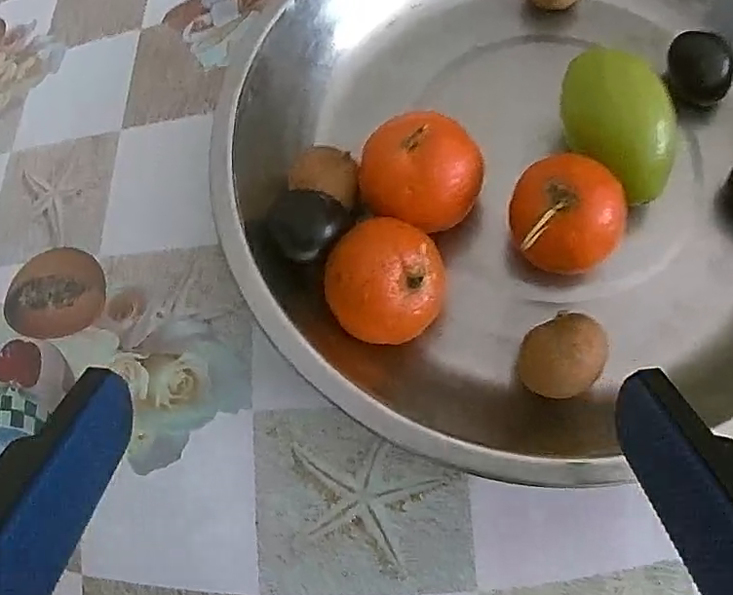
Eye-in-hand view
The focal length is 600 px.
Question: Say which is more distant from the camera: the green fruit @ (618,123) or the spot at pixel (635,14).
Answer: The spot at pixel (635,14) is further.

Question: Say which is more distant from the camera: the spot at pixel (278,43) or the spot at pixel (668,552).
Answer: The spot at pixel (278,43) is further.

Question: what depth is the spot at pixel (199,367) at
Give it in mm.
Answer: It's 198 millimeters away.

Question: Would the spot at pixel (259,82) be more than 500 millimeters from the camera in this shot? (Y/N)
Answer: N

Question: How far does the camera sit from the spot at pixel (260,346) (mm)?
Answer: Maybe 197 millimeters.

Question: what depth is the spot at pixel (376,82) at
Give it in mm.
Answer: Close to 224 millimeters.

Question: Distance, the green fruit @ (618,123) to the spot at pixel (259,82) (mm)?
Answer: That's roughly 124 millimeters.

